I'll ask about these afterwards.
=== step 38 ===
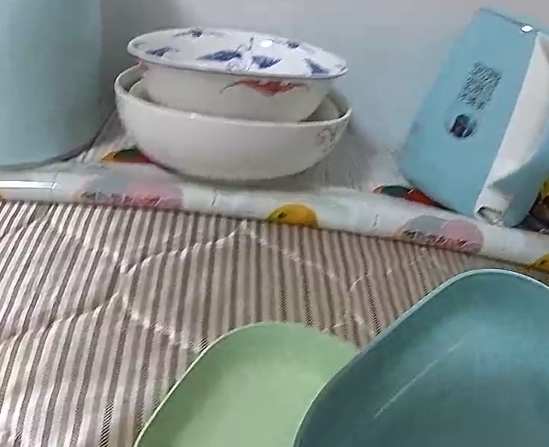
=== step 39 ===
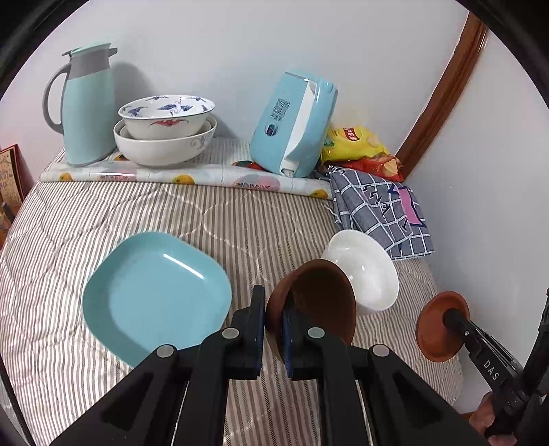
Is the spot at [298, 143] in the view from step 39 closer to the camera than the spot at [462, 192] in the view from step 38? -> Yes
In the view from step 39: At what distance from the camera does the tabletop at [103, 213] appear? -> 24.0 cm
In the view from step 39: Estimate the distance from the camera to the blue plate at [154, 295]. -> 19.4 cm
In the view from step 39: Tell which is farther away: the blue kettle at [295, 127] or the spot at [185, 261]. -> The blue kettle at [295, 127]
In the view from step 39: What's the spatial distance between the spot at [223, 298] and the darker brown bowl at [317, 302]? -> 10.8 cm
